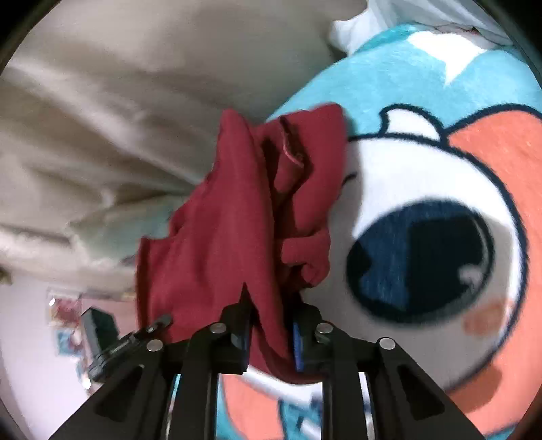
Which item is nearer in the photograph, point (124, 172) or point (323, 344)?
point (323, 344)

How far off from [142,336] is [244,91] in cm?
33.4

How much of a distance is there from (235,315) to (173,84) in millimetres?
284

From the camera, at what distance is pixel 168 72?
18.9cm

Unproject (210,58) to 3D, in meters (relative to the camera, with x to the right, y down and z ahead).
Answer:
(-0.067, -0.206, 0.182)

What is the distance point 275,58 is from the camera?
18.9 centimetres

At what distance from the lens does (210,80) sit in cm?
21.5

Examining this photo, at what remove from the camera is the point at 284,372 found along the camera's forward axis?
0.308 feet

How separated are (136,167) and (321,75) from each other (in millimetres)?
330

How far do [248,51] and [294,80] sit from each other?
0.244ft

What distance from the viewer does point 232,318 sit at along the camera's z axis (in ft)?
0.294

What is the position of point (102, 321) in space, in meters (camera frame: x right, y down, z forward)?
(-0.212, 0.119, 0.188)

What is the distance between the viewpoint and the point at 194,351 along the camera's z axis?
0.212ft

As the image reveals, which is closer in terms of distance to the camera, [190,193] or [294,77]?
[294,77]

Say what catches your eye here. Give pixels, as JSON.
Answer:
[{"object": "garment", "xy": [220, 244]}]

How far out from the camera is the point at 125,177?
0.303 metres

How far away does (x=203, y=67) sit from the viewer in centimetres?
19.3
